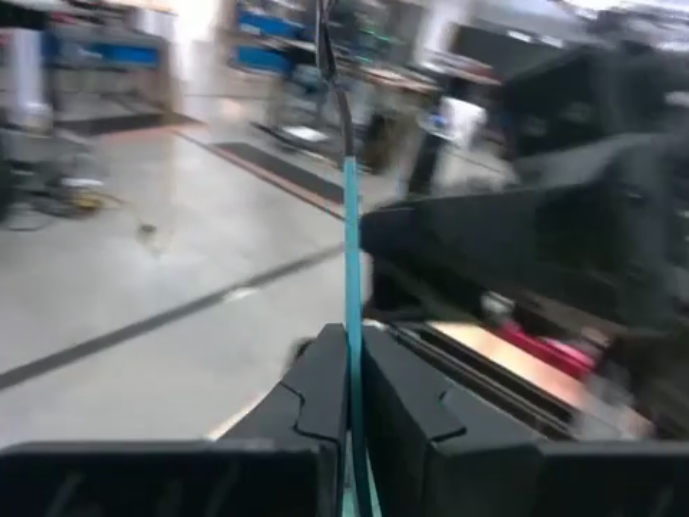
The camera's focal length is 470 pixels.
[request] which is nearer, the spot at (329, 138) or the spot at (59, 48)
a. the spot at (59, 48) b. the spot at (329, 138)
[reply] a
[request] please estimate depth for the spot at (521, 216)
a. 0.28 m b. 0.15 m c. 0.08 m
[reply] b
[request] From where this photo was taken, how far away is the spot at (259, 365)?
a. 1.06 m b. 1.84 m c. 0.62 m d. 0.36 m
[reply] b
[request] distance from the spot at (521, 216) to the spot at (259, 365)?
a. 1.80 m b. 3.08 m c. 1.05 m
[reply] a
